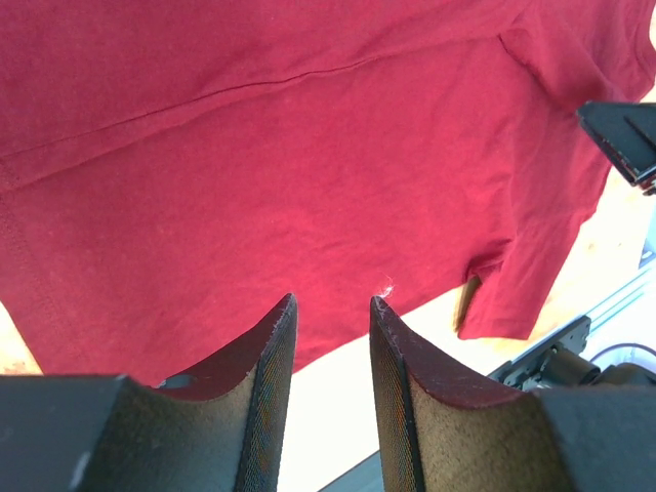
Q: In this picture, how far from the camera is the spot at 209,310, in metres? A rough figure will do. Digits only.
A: 0.29
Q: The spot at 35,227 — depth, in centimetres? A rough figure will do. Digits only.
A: 22
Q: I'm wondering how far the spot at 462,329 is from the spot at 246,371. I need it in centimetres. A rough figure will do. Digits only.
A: 43
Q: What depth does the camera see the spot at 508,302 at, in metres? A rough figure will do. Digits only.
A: 0.50
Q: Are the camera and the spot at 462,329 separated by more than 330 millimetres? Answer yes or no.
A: yes
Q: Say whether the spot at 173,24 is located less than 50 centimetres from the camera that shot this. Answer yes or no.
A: yes
